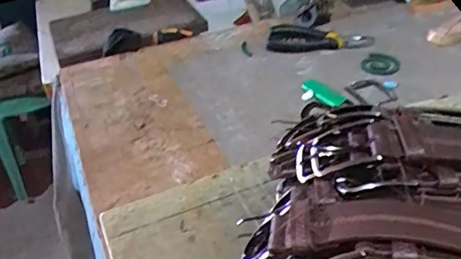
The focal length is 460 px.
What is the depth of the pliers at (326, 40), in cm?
72.1
